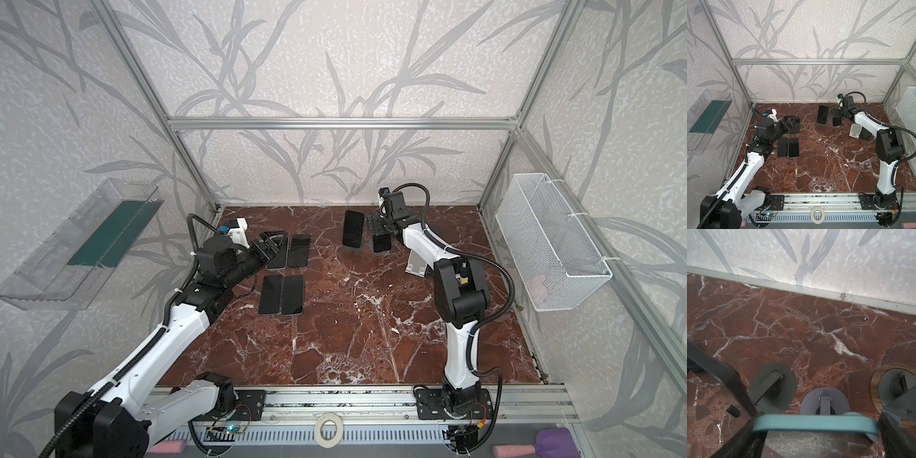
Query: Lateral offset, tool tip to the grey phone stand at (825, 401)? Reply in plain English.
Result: The left/right displacement of the grey phone stand at (825, 401) relative to the tool tip is 0.9 cm to the right.
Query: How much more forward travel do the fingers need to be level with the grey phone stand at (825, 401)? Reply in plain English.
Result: The grey phone stand at (825, 401) lies ahead of the gripper tips, along the gripper axis, by 8.6 cm.
